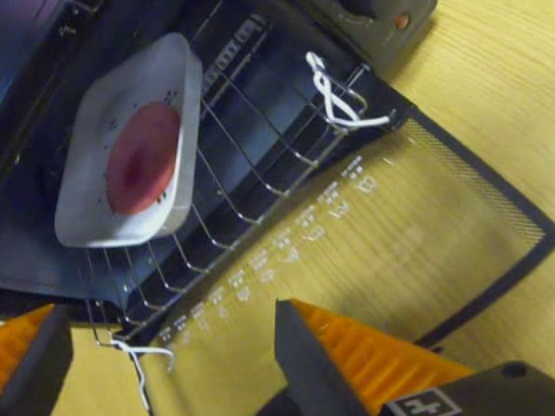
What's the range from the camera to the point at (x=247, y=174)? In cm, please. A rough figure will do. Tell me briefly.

It's roughly 25 cm from the lens.

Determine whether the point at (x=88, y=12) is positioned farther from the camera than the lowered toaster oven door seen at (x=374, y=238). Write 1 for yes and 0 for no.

0

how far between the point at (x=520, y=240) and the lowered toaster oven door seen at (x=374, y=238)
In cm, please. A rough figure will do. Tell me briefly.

8 cm

